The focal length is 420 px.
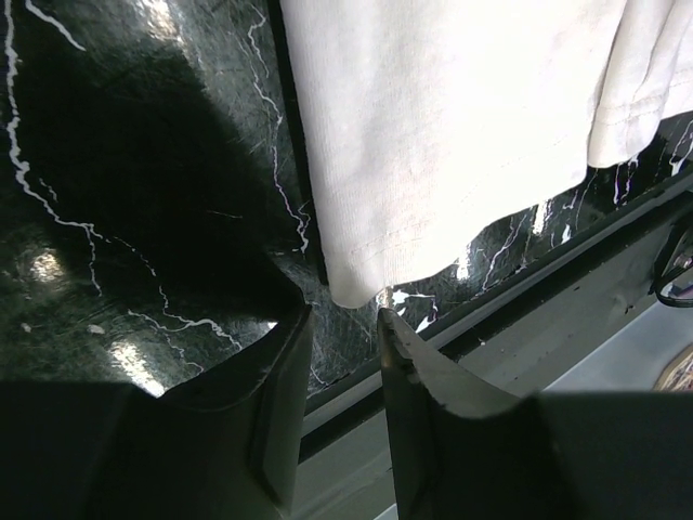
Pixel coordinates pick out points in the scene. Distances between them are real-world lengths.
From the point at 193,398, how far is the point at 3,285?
0.199ft

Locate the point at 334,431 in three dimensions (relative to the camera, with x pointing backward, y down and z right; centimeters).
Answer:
(-21.1, 8.4, -0.7)

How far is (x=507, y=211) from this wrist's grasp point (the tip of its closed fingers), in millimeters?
80

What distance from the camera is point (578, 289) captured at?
0.278 metres

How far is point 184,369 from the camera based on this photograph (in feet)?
0.445

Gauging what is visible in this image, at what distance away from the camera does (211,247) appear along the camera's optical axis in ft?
0.387

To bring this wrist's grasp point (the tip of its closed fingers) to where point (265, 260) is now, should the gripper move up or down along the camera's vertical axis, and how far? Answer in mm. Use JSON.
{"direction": "up", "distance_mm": 20}

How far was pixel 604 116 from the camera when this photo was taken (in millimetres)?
167

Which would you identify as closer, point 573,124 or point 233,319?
point 233,319

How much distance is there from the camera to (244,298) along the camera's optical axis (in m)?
0.134

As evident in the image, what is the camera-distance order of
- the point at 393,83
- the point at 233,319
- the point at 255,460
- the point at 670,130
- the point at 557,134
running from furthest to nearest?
1. the point at 670,130
2. the point at 557,134
3. the point at 233,319
4. the point at 393,83
5. the point at 255,460

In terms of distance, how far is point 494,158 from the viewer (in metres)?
0.150

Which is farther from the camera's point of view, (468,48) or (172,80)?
(468,48)

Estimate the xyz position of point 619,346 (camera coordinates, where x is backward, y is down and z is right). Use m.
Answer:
(-0.410, 0.081, 0.267)

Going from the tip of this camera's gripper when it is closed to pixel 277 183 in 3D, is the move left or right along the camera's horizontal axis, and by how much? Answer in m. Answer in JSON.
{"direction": "left", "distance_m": 0.018}

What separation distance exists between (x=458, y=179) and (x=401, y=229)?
0.027 m

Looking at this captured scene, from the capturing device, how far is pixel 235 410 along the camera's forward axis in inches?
2.50

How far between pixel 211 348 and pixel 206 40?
9.0 cm

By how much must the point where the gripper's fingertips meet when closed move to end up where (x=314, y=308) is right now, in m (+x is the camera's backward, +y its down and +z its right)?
(-0.004, -0.003, -0.010)

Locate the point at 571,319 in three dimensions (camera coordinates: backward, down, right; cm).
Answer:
(-29.6, 3.9, 15.8)

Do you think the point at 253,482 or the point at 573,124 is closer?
the point at 253,482

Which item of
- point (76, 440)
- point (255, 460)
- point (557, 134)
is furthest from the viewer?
point (557, 134)

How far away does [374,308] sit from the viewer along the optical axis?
0.565 ft

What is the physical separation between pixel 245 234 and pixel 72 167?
0.149ft

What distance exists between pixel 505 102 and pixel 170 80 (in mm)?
104

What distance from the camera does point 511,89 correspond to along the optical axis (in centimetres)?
13.9

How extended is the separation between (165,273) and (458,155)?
97mm
